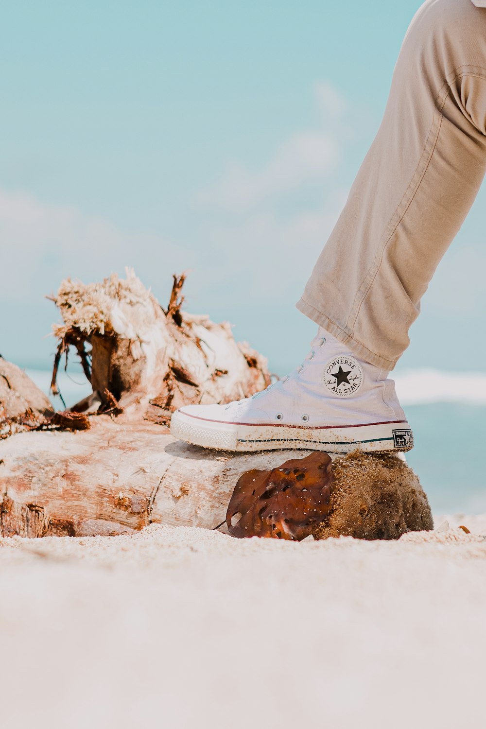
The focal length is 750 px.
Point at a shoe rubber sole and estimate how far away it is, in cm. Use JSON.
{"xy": [290, 437], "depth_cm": 91.5}
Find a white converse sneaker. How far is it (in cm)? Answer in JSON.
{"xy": [306, 410], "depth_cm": 90.9}
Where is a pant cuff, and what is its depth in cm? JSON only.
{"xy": [344, 336], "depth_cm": 85.1}
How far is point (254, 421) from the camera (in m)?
0.922
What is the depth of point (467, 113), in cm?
74.6
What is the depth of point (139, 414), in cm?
116.3
